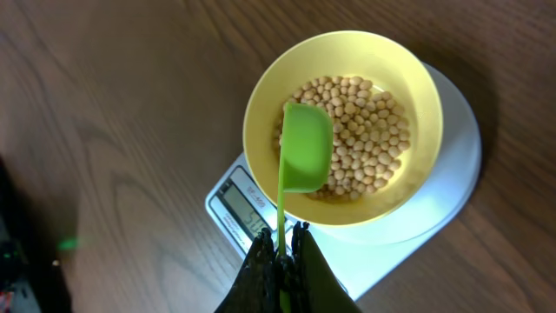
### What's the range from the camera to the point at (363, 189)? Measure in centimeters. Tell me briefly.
Measured from the camera, the point at (363, 189) is 19.2 centimeters away.

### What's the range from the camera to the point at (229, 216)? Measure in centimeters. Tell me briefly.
Measured from the camera, the point at (229, 216) is 26.3 centimeters away.

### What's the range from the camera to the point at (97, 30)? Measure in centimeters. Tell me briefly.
Measured from the camera, the point at (97, 30) is 38.9 centimeters away.

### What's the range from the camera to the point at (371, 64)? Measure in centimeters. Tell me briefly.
Measured from the camera, the point at (371, 64) is 18.8 centimeters away.

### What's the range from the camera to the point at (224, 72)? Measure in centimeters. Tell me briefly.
Measured from the camera, the point at (224, 72) is 30.1 centimeters away.

